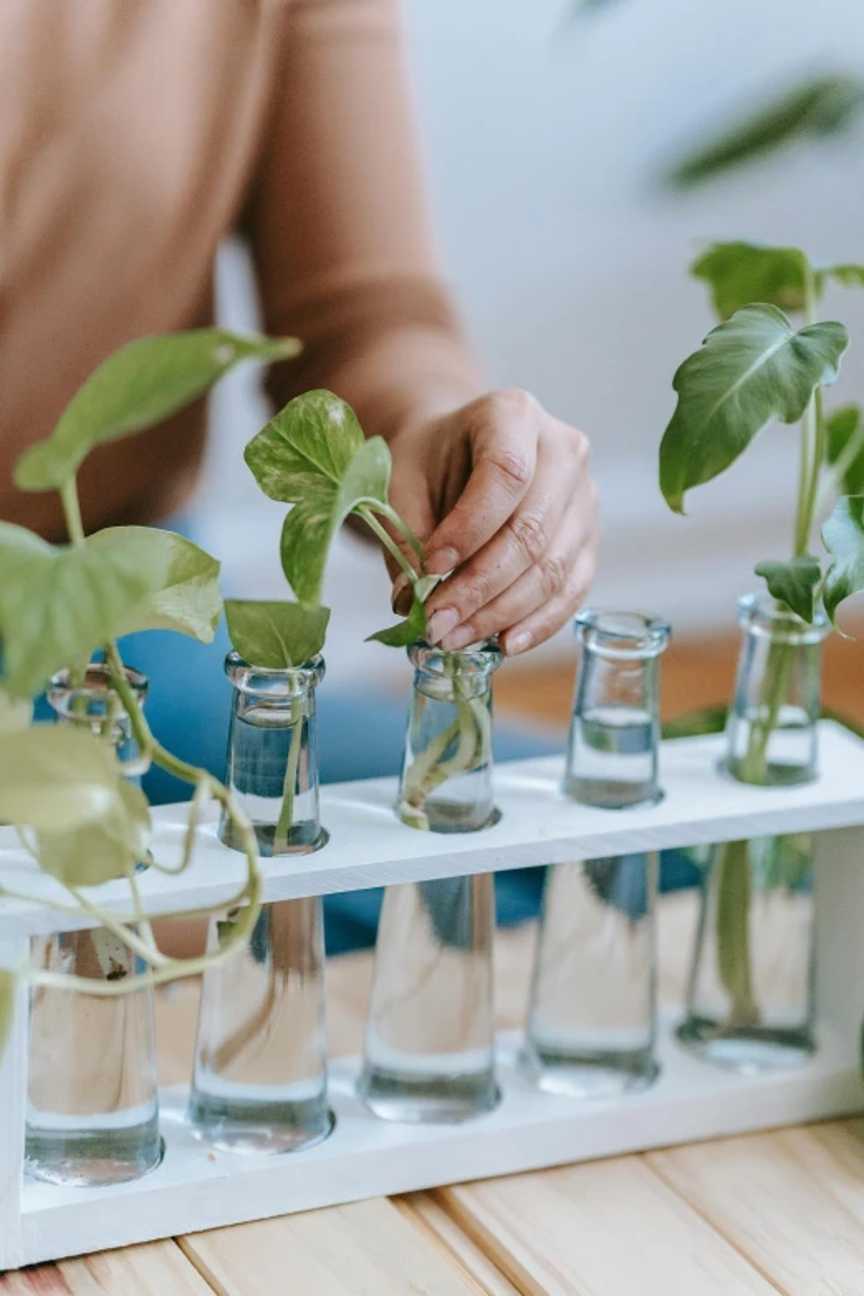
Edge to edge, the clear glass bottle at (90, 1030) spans 4 cm.
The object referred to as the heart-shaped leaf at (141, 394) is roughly 8 cm long.
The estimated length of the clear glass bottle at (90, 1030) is 16 cm.
